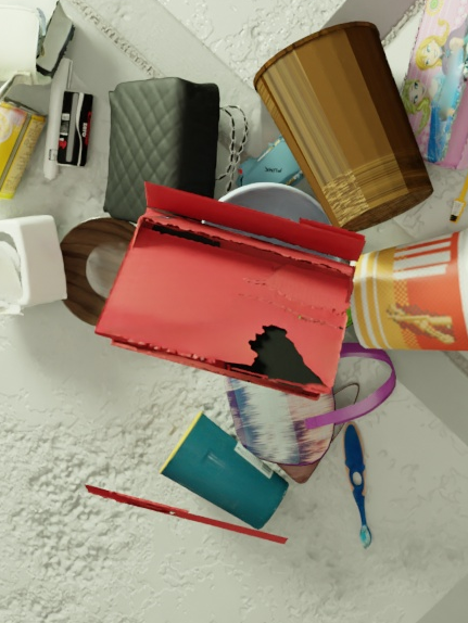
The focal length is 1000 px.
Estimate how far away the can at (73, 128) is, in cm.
107.2
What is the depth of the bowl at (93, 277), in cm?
107.5
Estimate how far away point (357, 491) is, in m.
1.040
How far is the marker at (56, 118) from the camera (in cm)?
108.3
